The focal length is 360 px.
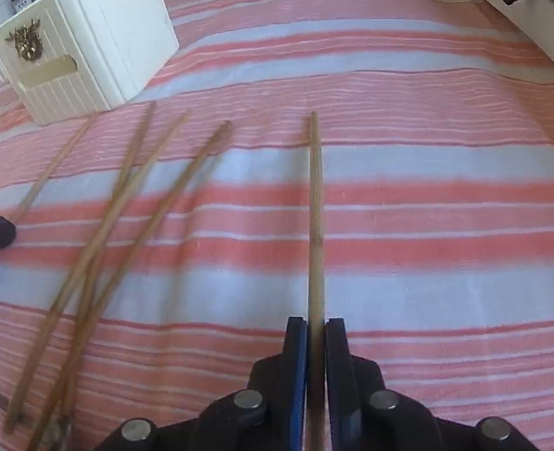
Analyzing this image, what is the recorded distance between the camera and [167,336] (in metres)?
0.145

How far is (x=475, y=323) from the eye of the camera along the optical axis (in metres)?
0.120

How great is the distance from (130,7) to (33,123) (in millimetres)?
182

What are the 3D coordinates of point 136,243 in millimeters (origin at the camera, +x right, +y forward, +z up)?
(-74, 181, -9)

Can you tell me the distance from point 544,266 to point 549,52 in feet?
0.660

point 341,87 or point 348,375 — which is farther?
point 341,87

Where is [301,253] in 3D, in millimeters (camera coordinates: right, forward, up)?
(11, 158, -12)

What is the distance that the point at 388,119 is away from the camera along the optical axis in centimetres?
20.0

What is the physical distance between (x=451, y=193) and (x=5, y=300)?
0.879 ft

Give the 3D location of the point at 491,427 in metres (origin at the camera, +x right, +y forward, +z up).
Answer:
(0.043, 0.056, -0.042)

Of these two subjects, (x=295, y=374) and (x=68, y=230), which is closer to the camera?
(x=295, y=374)

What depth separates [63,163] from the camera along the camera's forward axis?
10.10 inches

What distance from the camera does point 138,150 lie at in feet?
0.777

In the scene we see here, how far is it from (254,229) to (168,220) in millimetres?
52

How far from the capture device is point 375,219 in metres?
0.161

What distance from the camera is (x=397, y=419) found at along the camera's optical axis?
0.211 feet

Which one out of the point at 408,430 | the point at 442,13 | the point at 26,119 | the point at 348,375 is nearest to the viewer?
the point at 408,430

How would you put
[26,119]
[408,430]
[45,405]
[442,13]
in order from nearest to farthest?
[408,430], [45,405], [442,13], [26,119]

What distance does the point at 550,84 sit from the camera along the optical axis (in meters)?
0.200

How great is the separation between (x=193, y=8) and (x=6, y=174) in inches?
12.97

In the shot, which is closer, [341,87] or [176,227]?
[176,227]

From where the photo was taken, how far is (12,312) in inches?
6.84

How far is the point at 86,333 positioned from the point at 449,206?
185 mm
